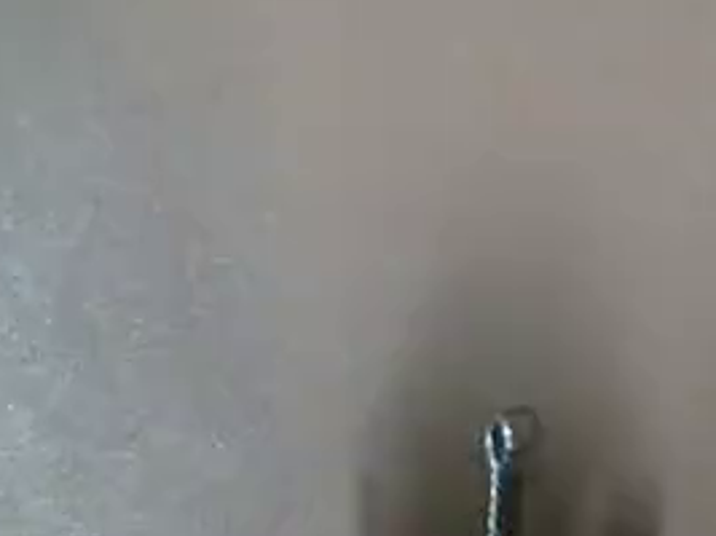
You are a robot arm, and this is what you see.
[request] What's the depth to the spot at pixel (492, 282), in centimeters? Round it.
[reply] About 14 centimeters from the camera.
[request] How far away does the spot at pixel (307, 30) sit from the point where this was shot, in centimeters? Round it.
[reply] Estimated at 14 centimeters.
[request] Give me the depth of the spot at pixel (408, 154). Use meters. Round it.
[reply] I'd estimate 0.14 meters.
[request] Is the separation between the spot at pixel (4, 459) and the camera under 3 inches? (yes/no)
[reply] No.
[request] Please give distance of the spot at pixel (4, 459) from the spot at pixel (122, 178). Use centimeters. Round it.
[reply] ~5 centimeters
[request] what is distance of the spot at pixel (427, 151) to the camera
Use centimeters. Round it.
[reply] Roughly 14 centimeters.
